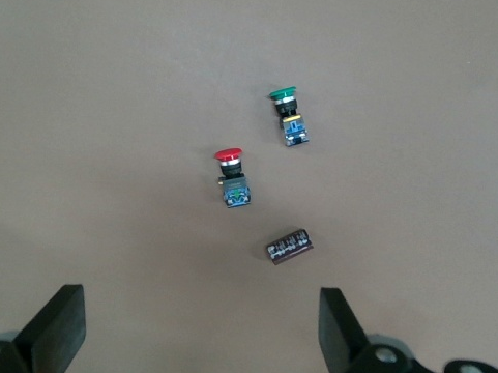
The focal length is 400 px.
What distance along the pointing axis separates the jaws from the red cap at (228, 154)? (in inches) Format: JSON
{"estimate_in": 15.3}
